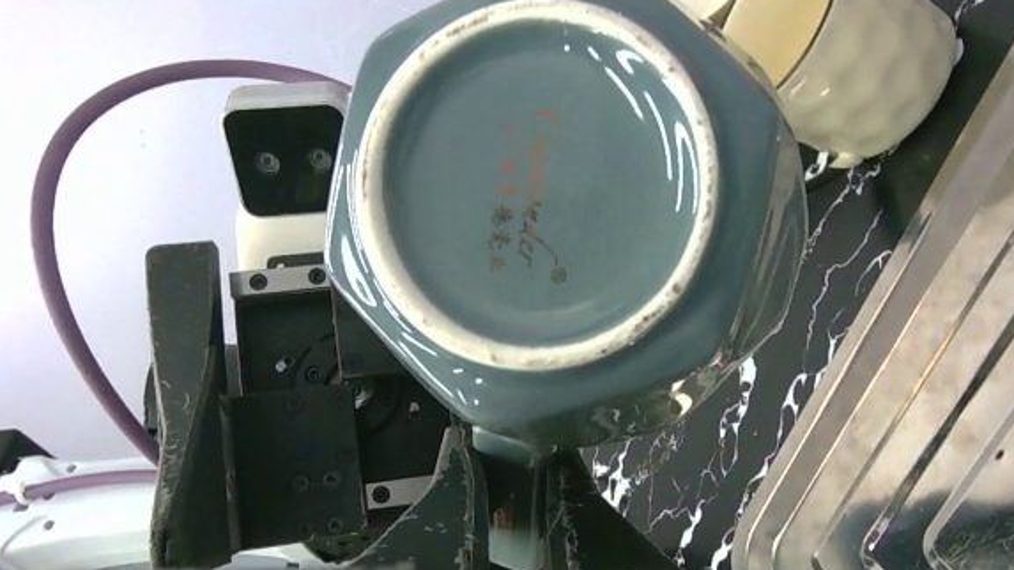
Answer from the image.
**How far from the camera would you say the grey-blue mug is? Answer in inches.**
3.3 inches

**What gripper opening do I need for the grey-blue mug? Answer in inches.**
2.2 inches

